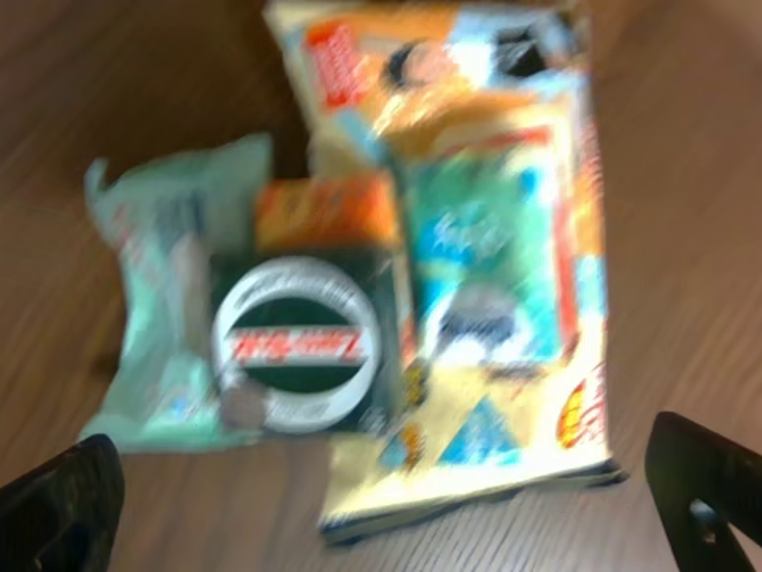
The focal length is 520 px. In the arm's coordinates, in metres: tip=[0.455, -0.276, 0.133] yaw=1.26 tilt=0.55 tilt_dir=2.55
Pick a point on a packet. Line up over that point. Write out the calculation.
Packet: at (173, 213)
Where the gripper would land: (333, 410)
Offset right in the image ≈ -0.056 m
Offset up in the image ≈ 0.068 m
Image right, in the arm's axes = (cos(yaw), sin(yaw)) = (cos(1.26), sin(1.26)) = (0.306, 0.952)
Image up, in the arm's axes = (-sin(yaw), cos(yaw)) = (-0.952, 0.306)
Move = offset right × image right + offset up × image up = -0.056 × (0.306, 0.952) + 0.068 × (-0.952, 0.306) = (-0.082, -0.033) m
Goal = tip + move = (0.455, -0.276) + (-0.082, -0.033) = (0.373, -0.309) m
Distance to move = √((-0.082)² + (-0.033)²) = 0.088 m
Already lined up (within 0.02 m)? 0.088 ≥ 0.02, so no
